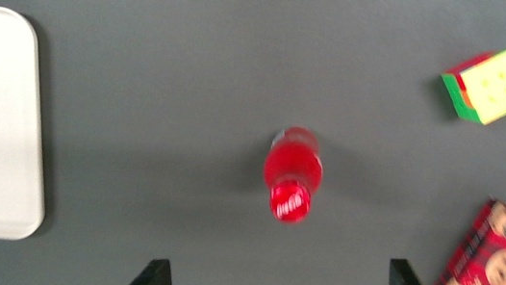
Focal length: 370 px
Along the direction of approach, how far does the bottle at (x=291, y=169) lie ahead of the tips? 14.2 centimeters
